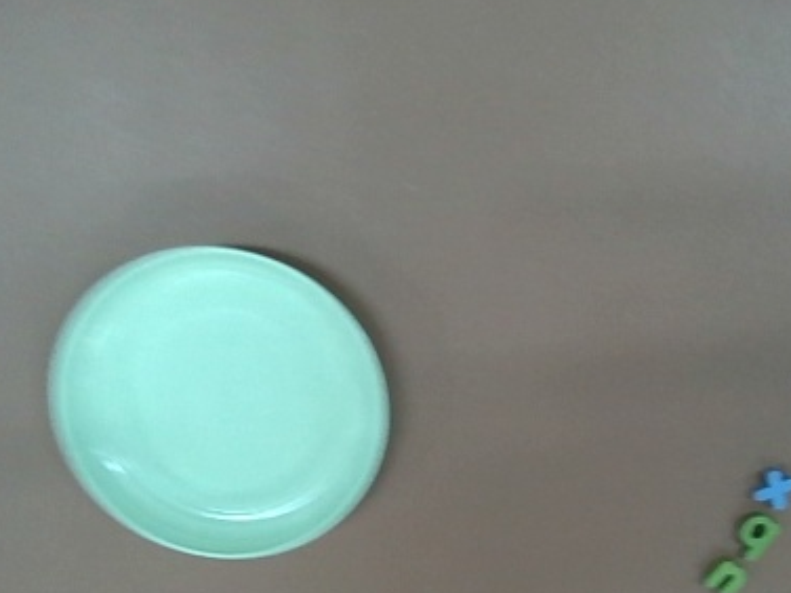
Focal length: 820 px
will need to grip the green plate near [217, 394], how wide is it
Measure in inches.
8.0 inches.
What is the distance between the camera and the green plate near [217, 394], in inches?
20.4 inches.
